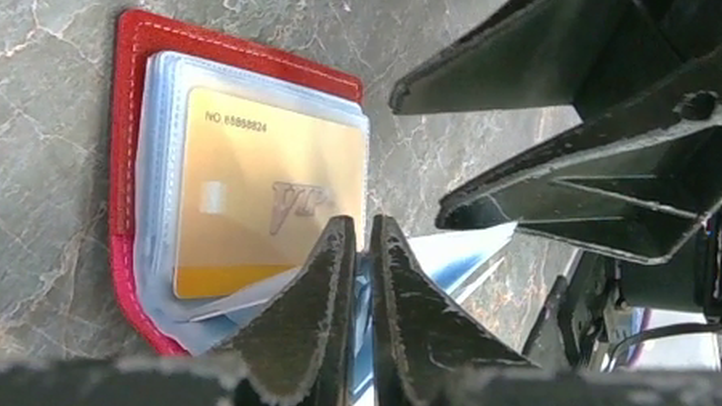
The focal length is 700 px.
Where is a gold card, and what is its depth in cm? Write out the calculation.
Location: (273, 164)
Edge pixels: (266, 277), (279, 107)
Size in pixels = sqrt((279 - 266)**2 + (277 - 107)**2) = 170 px
Physical size ~ 5.0 cm
Distance from the camera = focal length * physical size / size in pixels = 700 * 5.0 / 170 = 20.6 cm
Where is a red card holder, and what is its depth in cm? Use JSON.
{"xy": [150, 36], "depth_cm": 18.3}
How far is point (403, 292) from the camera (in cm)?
9.8
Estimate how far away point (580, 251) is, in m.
0.47
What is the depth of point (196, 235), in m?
0.18
